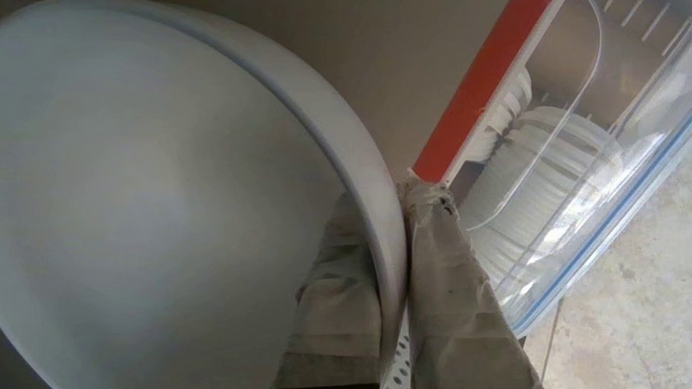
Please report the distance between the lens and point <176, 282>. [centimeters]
17.1
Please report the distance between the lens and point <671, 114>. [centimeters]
27.9
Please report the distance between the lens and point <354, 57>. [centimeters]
16.0
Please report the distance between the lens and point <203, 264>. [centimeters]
17.3
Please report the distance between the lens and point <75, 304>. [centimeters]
16.4
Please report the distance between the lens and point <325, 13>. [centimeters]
16.2
